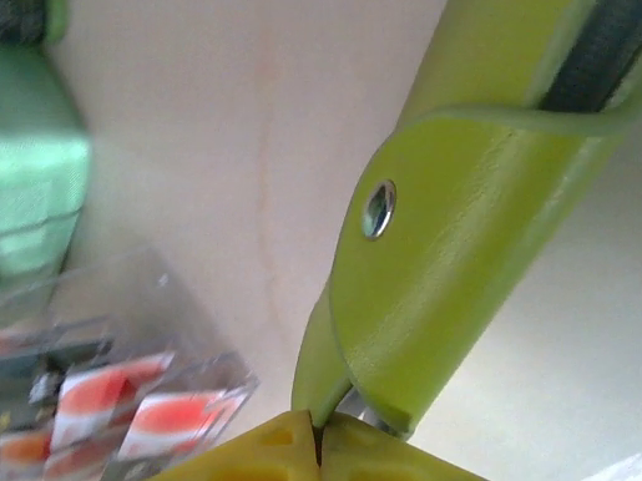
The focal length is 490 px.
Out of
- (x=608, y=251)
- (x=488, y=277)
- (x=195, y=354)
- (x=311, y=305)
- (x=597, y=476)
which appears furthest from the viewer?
(x=195, y=354)

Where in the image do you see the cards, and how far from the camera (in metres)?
(102,406), 0.262 metres

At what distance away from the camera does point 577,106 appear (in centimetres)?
5.9

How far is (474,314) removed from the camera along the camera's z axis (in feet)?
0.23

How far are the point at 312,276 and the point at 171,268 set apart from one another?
0.11 metres

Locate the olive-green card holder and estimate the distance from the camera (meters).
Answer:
(476,198), 0.062 meters

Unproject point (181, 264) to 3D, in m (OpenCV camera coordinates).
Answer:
(-0.078, 0.014, 0.271)

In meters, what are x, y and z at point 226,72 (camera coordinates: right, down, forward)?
(-0.040, -0.070, 0.206)

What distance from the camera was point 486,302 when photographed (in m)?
0.07

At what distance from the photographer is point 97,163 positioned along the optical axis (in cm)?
29.6

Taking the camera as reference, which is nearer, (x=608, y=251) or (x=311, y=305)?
(x=608, y=251)

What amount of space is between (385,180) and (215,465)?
0.05 metres

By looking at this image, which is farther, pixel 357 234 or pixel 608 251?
pixel 608 251

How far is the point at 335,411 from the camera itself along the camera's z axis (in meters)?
0.09

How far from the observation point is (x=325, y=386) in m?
0.09

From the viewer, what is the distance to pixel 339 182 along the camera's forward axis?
7.33 inches

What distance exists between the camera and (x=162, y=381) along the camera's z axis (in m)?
0.25

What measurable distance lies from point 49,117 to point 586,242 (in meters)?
0.27

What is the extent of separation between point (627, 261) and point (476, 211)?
0.10m
